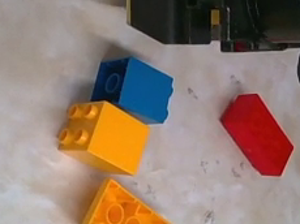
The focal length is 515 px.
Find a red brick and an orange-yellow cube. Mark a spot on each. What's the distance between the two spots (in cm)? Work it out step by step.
Red brick: pixel (256, 134), depth ≈ 40.0 cm
Orange-yellow cube: pixel (104, 137), depth ≈ 29.6 cm
Offset across the image ≈ 11.3 cm
Depth offset = 40.0 - 29.6 = 10.4 cm
Total distance = √(offset across the image² + depth offset²) = √(11.3² + 10.4²) = 15.4 cm
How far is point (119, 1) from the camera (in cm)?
36.0
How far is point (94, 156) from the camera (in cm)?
29.6
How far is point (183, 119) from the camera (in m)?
0.383
